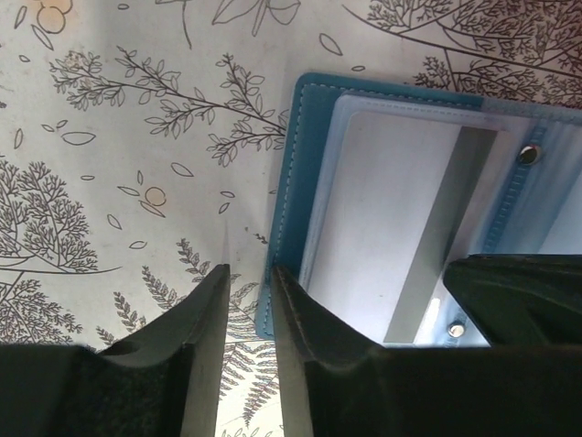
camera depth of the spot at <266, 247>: 148 millimetres
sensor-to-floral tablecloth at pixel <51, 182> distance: 132 millimetres
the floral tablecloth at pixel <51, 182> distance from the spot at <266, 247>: 81 millimetres
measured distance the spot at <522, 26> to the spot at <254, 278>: 119 millimetres
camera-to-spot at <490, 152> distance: 133 millimetres
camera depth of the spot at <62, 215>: 138 millimetres
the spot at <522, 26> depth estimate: 122 millimetres
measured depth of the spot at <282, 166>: 135 millimetres
